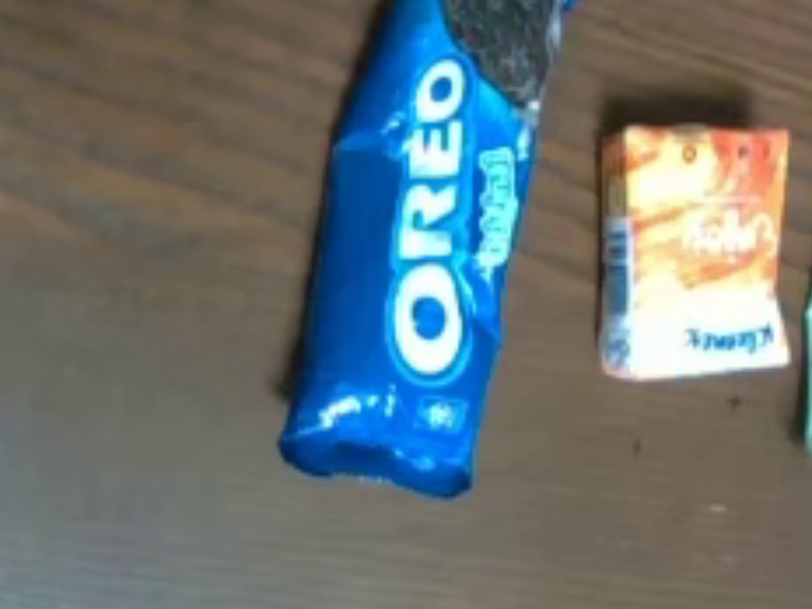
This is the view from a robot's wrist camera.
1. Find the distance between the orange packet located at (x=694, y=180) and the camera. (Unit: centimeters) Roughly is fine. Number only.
33
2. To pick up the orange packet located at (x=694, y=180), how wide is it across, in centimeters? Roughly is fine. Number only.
5
